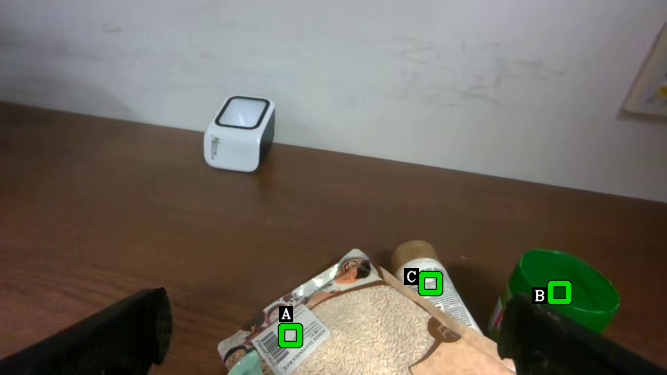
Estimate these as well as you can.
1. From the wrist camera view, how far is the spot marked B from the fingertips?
Around 22.1cm.
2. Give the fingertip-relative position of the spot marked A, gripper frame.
Left by 3.2cm, then down by 14.1cm, then forward by 11.6cm.
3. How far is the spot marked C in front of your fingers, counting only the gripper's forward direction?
Around 15.2cm.
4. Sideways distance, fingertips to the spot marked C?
Right by 8.2cm.
